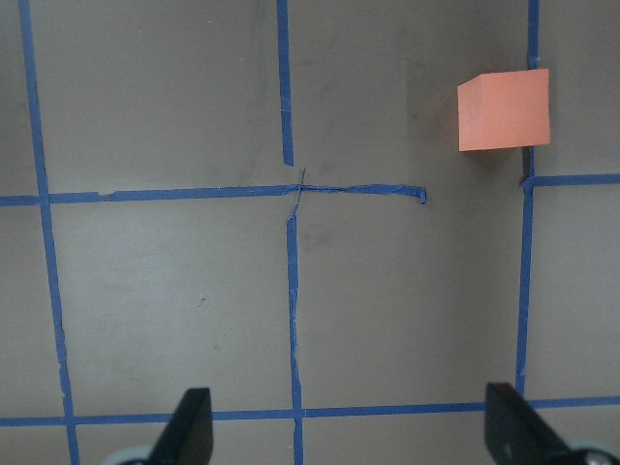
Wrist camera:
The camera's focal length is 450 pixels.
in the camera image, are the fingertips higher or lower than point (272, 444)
In the camera image, the fingertips appear higher than point (272, 444).

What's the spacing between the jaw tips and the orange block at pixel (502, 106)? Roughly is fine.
The fingertips are 0.31 m from the orange block at pixel (502, 106).

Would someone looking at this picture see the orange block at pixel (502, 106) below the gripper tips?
No.

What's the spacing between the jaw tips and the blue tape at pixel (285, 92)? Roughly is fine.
The fingertips are 0.33 m from the blue tape at pixel (285, 92).

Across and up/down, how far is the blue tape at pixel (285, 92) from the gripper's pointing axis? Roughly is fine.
Aligning the claw with the blue tape at pixel (285, 92) in the gripper's own frame takes 0.04 m to the left and 0.16 m up.

